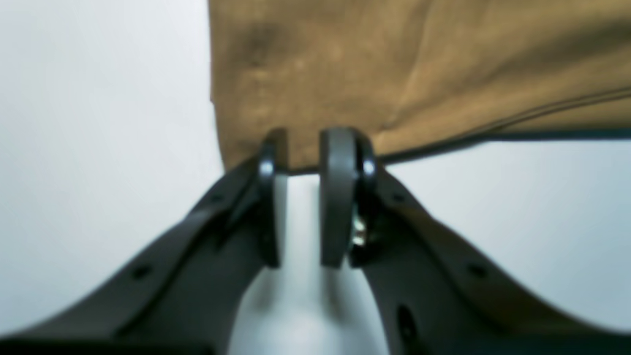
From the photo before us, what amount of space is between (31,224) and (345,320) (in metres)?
0.143

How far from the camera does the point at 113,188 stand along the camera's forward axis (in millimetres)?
140

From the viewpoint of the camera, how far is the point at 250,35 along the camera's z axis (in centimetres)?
12.6

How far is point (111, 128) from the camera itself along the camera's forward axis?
13.7 cm

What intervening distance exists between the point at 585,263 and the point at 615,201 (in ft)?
0.103

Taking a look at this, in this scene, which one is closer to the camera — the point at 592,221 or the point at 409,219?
the point at 409,219

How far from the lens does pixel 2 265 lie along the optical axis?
14.2 centimetres

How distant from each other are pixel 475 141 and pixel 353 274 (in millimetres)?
80

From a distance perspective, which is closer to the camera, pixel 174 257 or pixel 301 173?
pixel 174 257

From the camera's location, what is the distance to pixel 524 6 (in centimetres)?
13.7

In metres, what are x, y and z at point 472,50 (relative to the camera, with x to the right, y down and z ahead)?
(0.065, -0.053, 0.137)

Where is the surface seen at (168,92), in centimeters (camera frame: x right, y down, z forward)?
(-6.1, -3.5, 13.6)

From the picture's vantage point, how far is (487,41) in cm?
13.7

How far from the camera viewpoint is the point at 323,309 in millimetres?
151

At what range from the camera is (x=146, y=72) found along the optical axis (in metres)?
0.135

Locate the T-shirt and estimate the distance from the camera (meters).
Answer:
(434, 35), 0.138 meters
